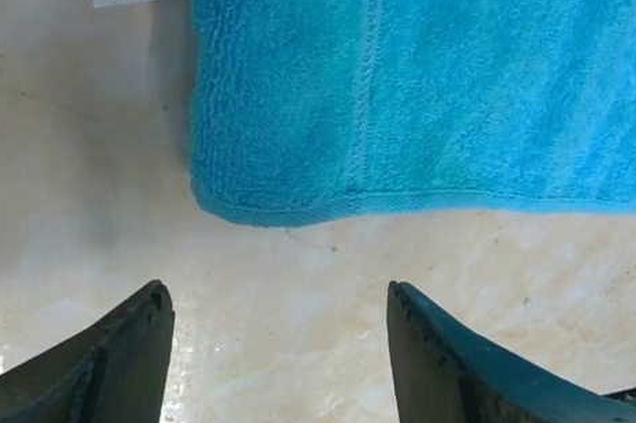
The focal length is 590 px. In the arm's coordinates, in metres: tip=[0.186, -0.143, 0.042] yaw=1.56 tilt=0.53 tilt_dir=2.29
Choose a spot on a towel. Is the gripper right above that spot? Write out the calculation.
Towel: pixel (512, 51)
Going straight down, the gripper lands at: (232, 232)
Gap right in the image ≈ 0.090 m
Gap up in the image ≈ 0.047 m
Image right, in the arm's axes = (cos(yaw), sin(yaw)) = (cos(1.56), sin(1.56)) = (0.011, 1.000)
Image up, in the arm's axes = (-sin(yaw), cos(yaw)) = (-1.000, 0.011)
Move = gap right × image right + gap up × image up = 0.090 × (0.011, 1.000) + 0.047 × (-1.000, 0.011) = (-0.046, 0.091) m
Goal = tip + move = (0.186, -0.143) + (-0.046, 0.091) = (0.140, -0.052) m
Length of the move = √((-0.046)² + 0.091²) = 0.102 m
Lined up (within 0.02 m)? 0.102 ≥ 0.02, so no
